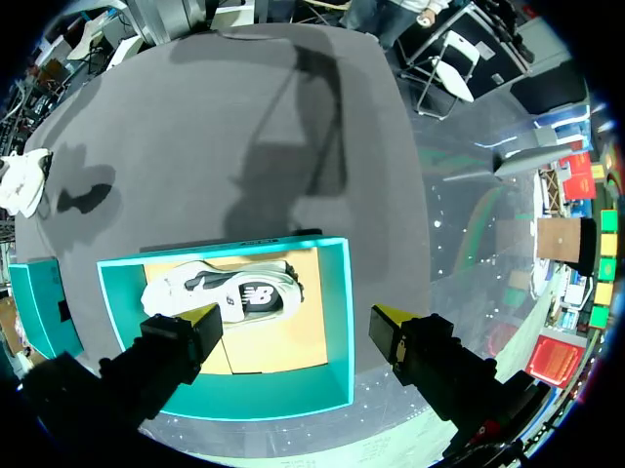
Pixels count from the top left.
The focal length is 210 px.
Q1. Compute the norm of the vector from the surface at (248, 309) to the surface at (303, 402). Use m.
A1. 0.202 m

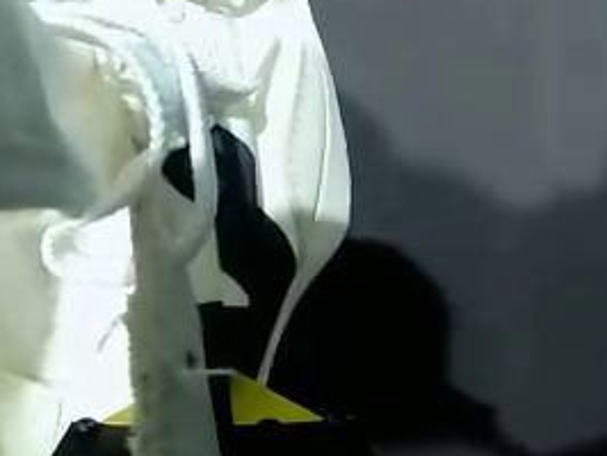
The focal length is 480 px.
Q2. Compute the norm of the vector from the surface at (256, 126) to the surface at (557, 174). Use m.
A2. 0.125 m

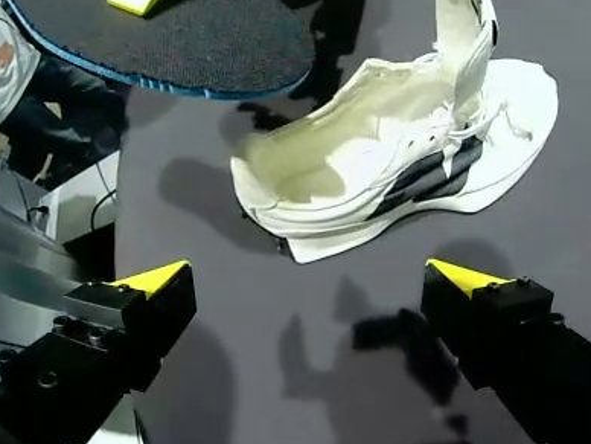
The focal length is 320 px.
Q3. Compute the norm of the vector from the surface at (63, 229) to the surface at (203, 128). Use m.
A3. 0.708 m

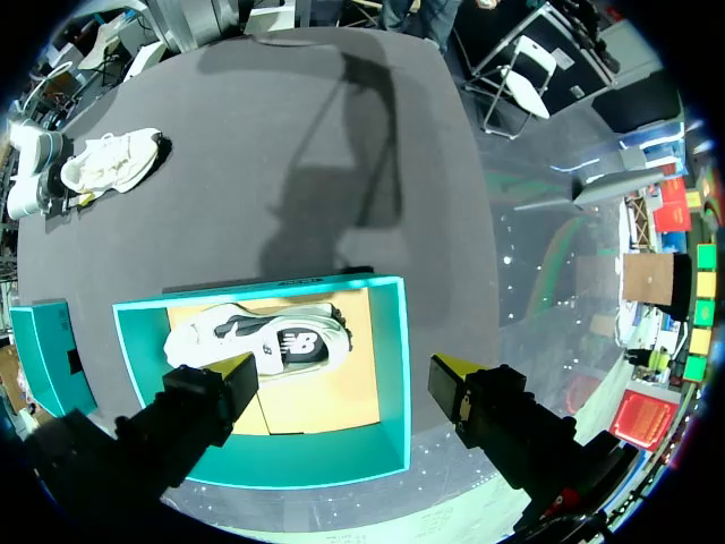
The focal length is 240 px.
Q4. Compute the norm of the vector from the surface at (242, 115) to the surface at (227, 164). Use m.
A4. 0.109 m

